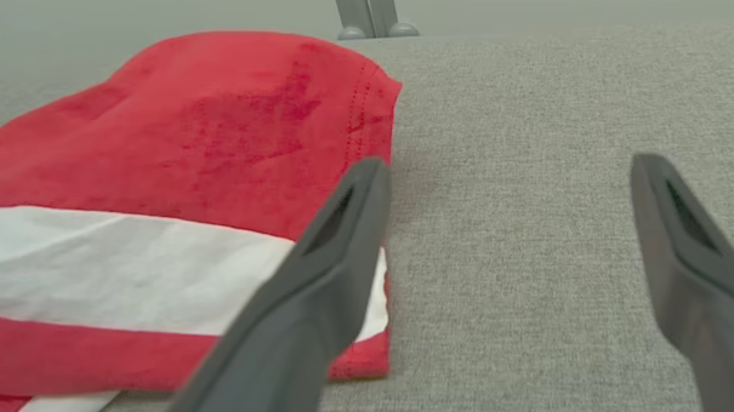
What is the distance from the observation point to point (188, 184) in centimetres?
23.2

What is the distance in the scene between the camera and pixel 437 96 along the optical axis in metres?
0.340

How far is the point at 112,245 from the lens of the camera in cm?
22.2

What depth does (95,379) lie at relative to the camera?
0.221 meters

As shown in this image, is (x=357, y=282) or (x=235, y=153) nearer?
(x=357, y=282)

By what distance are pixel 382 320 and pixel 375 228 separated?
12.3 centimetres

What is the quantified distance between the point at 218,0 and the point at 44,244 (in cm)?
63.9

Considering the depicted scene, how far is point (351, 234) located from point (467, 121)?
23.3cm

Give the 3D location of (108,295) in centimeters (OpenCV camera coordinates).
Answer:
(-8.3, 2.8, 22.2)

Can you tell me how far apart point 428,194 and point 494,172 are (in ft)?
0.107

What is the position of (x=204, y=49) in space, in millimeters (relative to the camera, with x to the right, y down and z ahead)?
(-67, -67, 264)

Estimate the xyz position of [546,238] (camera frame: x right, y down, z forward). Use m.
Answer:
(0.073, 0.014, 0.237)

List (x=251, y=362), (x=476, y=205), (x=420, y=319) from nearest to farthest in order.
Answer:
(x=251, y=362)
(x=420, y=319)
(x=476, y=205)

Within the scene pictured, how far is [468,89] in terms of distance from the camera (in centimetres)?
33.9

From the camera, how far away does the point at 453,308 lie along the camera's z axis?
22.3 centimetres

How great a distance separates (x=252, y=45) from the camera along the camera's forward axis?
0.858ft

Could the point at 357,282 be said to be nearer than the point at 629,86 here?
Yes

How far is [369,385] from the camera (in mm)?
209

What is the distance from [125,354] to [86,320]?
1.7 centimetres

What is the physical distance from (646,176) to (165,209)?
0.584ft

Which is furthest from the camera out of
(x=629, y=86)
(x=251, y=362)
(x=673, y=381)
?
(x=629, y=86)

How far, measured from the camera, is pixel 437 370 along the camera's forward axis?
8.16 inches

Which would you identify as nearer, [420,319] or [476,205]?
[420,319]
